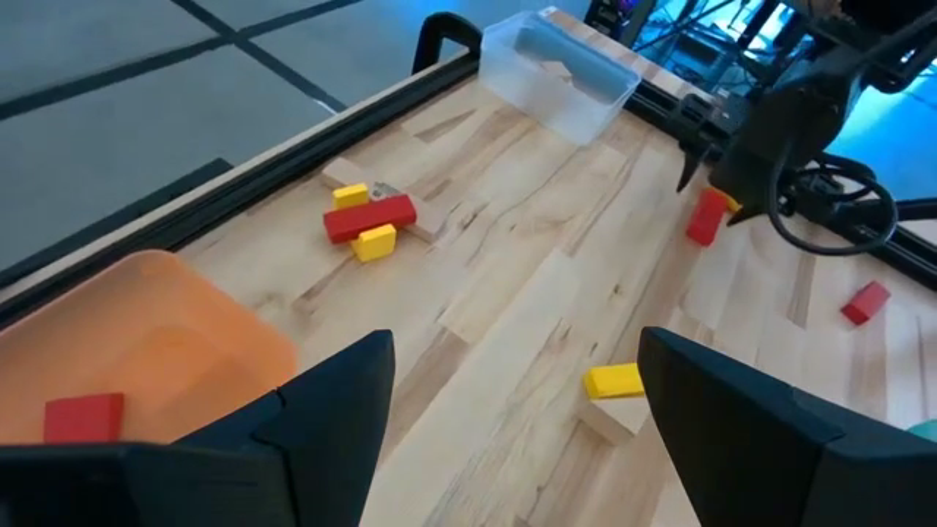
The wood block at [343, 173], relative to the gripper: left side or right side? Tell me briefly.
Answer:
To center on the wood block at [343, 173], the arm must translate left.
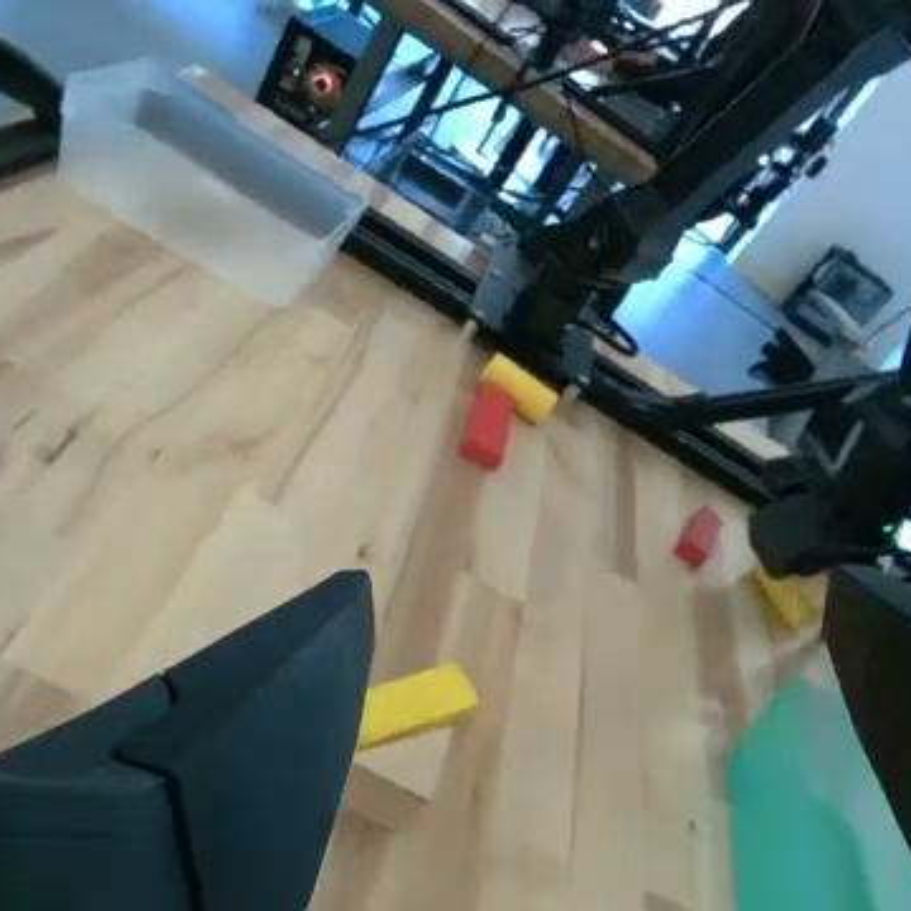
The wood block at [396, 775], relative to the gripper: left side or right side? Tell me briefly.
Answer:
To center on the wood block at [396, 775], the arm must translate left.
